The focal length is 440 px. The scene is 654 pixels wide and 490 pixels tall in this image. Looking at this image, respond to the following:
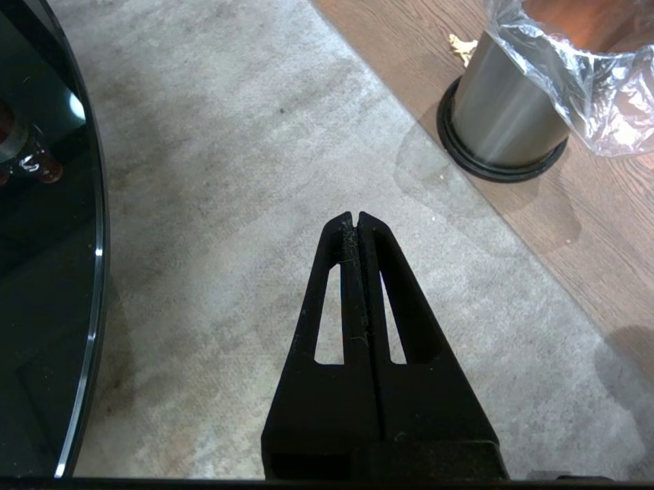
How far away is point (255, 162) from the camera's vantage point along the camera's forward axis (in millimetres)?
808

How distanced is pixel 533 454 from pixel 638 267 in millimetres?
364

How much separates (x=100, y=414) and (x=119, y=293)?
0.632ft

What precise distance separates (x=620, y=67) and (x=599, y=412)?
1.645ft

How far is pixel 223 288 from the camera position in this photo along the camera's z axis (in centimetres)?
73.9

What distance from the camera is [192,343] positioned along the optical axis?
0.713 m

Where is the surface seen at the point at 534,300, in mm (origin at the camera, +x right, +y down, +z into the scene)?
(342, 92, 732)

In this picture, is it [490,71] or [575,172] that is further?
[575,172]

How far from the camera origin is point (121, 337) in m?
0.716

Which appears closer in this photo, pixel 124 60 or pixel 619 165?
pixel 619 165

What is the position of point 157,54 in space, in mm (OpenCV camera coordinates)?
(-340, -382, 879)

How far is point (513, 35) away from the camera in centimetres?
50.8

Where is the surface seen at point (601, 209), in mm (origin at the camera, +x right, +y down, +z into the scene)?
(480, -61, 781)

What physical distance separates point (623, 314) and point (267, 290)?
1.923ft

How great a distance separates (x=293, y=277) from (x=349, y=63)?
440 mm

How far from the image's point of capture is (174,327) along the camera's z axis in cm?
72.0

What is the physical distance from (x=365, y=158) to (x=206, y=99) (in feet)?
1.075

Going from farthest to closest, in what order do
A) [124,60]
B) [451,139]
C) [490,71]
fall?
[124,60]
[451,139]
[490,71]

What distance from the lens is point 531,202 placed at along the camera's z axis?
2.576 ft

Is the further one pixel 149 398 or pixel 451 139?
pixel 451 139

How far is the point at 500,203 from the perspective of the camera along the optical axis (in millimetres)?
784

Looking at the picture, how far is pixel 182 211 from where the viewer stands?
0.780 m

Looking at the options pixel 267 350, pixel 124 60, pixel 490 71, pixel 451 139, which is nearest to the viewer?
pixel 490 71
